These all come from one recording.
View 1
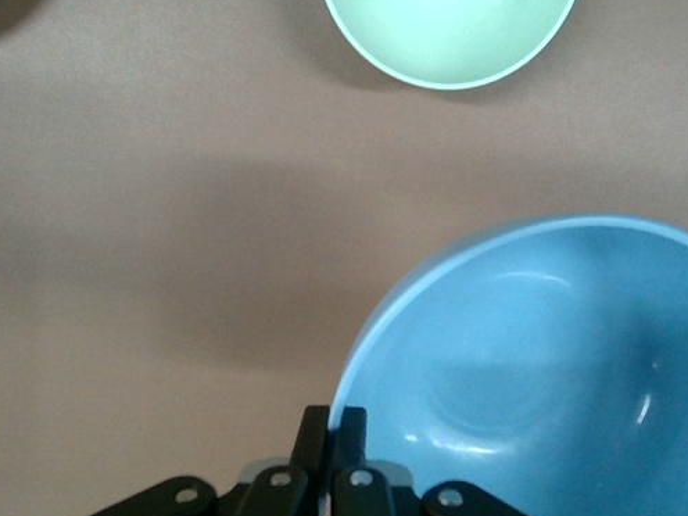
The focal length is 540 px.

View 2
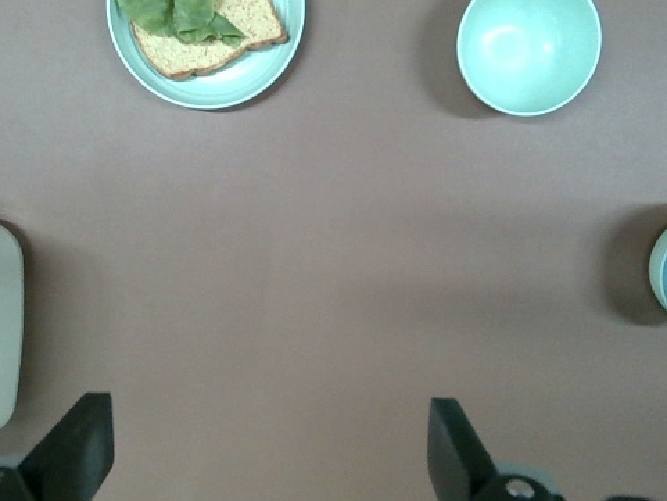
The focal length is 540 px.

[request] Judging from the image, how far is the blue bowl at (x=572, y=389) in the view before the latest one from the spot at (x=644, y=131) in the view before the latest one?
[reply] about 22.1 cm
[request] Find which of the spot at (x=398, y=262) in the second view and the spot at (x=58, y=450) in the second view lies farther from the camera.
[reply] the spot at (x=398, y=262) in the second view
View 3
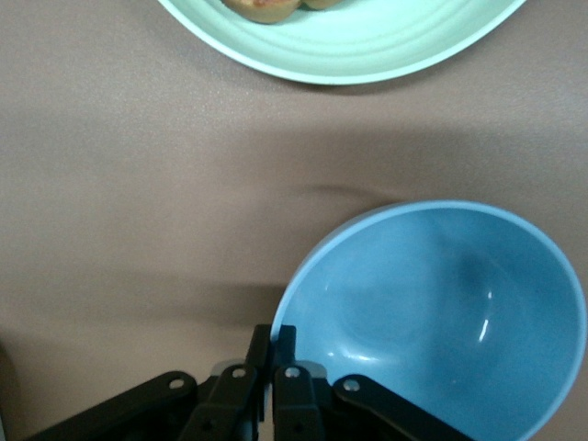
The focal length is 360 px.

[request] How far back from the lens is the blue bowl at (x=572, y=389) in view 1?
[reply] about 19.1 cm
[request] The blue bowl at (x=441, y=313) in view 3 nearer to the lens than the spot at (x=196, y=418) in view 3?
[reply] no
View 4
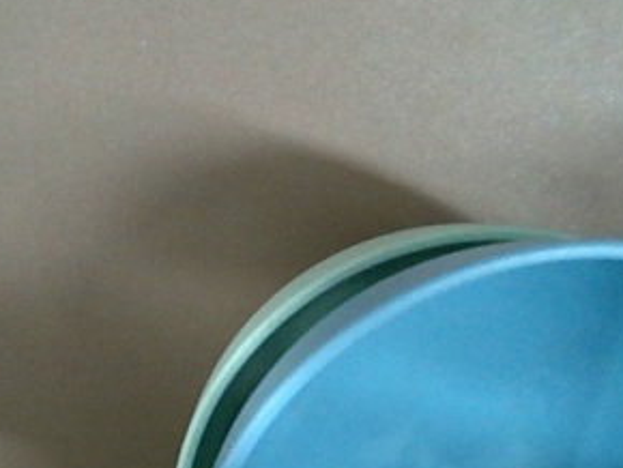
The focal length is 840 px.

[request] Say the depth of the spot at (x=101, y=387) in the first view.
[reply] about 38.4 cm
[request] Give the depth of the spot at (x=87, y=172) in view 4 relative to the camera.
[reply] about 21.0 cm
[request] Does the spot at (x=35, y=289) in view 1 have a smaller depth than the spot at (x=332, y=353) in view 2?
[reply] yes
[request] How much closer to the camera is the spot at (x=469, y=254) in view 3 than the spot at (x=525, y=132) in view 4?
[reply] 5.4 cm
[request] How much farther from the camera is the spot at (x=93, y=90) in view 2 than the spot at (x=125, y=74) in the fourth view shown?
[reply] 34.4 cm
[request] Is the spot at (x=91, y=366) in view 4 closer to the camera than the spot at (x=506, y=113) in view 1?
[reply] yes
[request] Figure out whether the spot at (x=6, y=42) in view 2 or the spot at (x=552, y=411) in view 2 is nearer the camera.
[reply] the spot at (x=6, y=42) in view 2
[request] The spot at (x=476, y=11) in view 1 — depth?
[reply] about 30.8 cm
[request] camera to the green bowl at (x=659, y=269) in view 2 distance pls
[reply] about 55.8 cm
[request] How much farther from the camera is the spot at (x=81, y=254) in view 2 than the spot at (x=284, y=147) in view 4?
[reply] 36.7 cm
